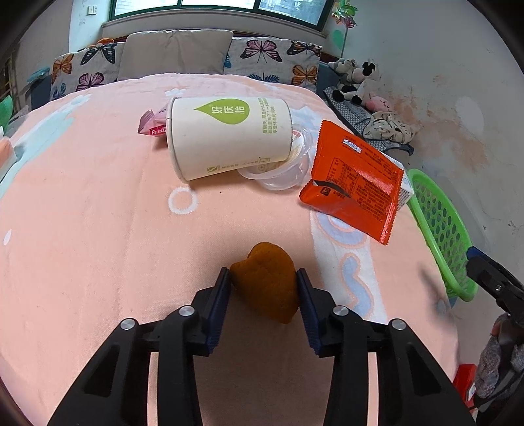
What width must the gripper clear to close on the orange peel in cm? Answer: I'd put it at 4.4 centimetres.
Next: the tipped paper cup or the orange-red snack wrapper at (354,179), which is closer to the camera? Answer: I'd say the tipped paper cup.
